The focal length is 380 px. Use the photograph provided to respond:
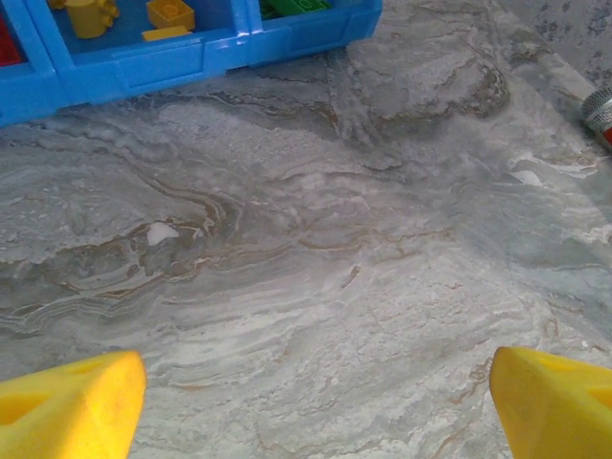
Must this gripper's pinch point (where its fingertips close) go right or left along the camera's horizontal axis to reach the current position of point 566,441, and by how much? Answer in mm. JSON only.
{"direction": "right", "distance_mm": 45}

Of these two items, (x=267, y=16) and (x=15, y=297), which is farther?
(x=267, y=16)

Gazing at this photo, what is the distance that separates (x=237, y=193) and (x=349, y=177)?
102mm

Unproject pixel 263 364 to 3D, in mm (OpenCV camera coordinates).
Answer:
(-32, 91, 252)

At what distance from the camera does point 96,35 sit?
1.155 feet

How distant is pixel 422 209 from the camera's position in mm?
342

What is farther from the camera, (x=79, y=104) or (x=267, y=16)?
(x=267, y=16)

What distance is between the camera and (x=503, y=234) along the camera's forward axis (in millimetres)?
348

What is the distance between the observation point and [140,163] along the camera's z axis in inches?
12.01

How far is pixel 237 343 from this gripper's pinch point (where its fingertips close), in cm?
17.5

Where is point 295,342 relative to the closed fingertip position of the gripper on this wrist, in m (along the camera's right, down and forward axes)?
(-0.012, 0.044, 0.170)

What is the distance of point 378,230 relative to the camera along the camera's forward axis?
32.2 centimetres

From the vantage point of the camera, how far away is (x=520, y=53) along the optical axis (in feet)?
1.66

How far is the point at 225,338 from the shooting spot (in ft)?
0.83

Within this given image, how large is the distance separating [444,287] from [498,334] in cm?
5.5

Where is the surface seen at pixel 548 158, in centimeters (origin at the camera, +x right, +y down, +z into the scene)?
(26.5, -8.0, 41.4)

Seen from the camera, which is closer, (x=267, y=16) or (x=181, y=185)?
(x=181, y=185)

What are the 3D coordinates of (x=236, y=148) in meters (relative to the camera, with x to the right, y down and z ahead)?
(-0.065, -0.072, 0.331)

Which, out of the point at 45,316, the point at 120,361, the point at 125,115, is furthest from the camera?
the point at 125,115

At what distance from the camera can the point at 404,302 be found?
295 millimetres

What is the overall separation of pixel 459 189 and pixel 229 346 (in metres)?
0.26

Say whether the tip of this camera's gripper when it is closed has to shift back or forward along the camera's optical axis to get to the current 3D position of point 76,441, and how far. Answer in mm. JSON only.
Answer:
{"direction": "back", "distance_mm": 24}

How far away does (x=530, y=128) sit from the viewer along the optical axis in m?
0.43

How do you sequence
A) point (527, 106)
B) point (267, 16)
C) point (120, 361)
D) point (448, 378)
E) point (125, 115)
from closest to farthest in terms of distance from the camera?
point (120, 361) < point (448, 378) < point (125, 115) < point (267, 16) < point (527, 106)

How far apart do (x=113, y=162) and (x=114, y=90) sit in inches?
2.26

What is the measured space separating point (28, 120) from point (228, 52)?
0.567 ft

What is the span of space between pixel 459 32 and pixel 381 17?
0.11 metres
